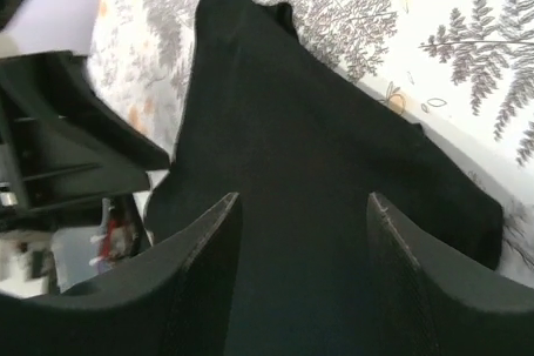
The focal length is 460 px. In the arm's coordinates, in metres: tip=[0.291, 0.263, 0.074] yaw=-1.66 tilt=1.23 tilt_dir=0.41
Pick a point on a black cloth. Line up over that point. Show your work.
Black cloth: at (277, 132)
Where the gripper would land: (412, 201)
Gap right in the image ≈ -0.092 m
Gap up in the image ≈ 0.036 m
Image right, in the arm's axes = (cos(yaw), sin(yaw)) = (cos(-1.66), sin(-1.66)) = (-0.089, -0.996)
Image up, in the arm's axes = (-sin(yaw), cos(yaw)) = (0.996, -0.089)
Move = gap right × image right + gap up × image up = -0.092 × (-0.089, -0.996) + 0.036 × (0.996, -0.089) = (0.044, 0.088) m
New position = tip + move = (0.291, 0.263) + (0.044, 0.088) = (0.335, 0.351) m
Length of the move = √(0.044² + 0.088²) = 0.098 m
Lined up already (within 0.02 m)? 0.098 ≥ 0.02, so no
